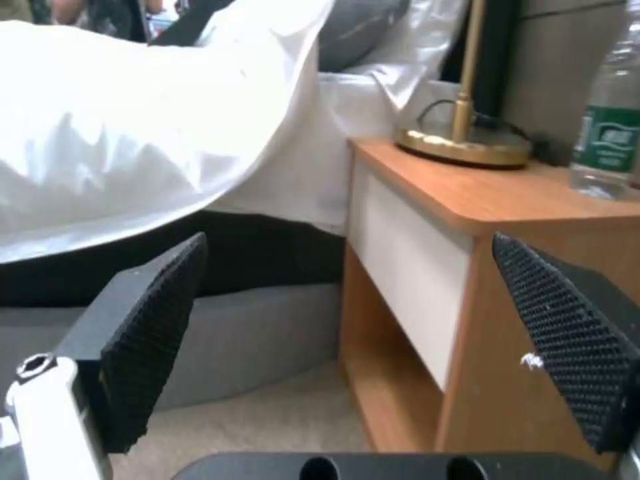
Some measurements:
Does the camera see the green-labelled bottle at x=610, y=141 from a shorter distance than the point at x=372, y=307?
yes

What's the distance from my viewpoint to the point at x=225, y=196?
~63.0 centimetres

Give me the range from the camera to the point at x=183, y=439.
~67.1 centimetres

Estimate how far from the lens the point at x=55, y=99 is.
~49.1 centimetres

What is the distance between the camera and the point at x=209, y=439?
~67.7 centimetres

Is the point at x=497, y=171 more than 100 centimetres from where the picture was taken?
no

